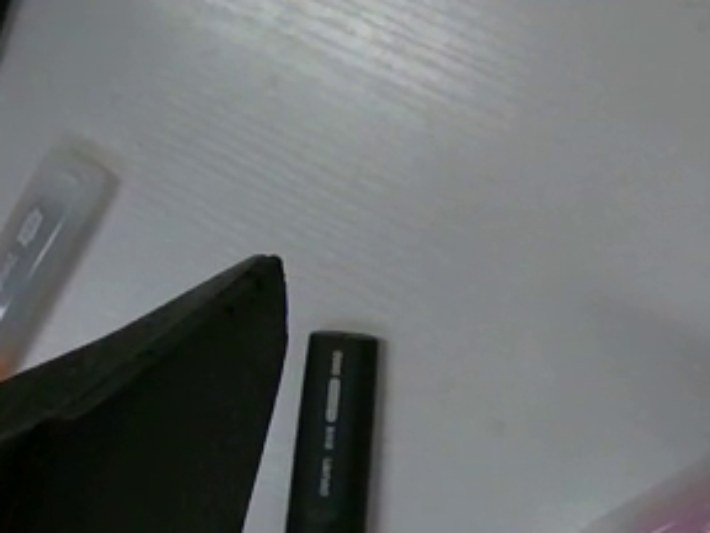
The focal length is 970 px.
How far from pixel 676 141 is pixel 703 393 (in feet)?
0.279

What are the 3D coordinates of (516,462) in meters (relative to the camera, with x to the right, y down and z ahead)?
(0.056, 0.067, 0.336)

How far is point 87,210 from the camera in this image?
1.199 ft

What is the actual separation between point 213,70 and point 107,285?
0.085m

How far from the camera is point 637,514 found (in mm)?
327

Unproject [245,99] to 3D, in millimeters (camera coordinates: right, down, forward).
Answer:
(-37, -58, 346)

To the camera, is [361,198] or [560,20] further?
[361,198]

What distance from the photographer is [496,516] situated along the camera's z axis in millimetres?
340

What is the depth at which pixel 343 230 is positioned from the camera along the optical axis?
34.3 centimetres

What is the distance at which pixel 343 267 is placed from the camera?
344 mm

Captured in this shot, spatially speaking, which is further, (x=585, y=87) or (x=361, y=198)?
(x=361, y=198)

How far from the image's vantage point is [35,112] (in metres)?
0.367

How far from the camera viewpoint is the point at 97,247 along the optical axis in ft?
1.205

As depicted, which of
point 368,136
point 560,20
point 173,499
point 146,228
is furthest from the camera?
point 146,228

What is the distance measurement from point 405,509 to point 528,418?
5.4cm

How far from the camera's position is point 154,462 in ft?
0.355

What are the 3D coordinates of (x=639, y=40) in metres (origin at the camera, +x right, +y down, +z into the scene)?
(0.094, -0.075, 0.308)

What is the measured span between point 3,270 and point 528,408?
7.64 inches

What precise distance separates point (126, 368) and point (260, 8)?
256mm

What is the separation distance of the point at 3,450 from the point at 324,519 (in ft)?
0.871

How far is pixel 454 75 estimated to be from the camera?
1.069 feet

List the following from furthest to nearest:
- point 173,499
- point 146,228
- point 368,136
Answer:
point 146,228 > point 368,136 > point 173,499

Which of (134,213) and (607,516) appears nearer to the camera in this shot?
(607,516)
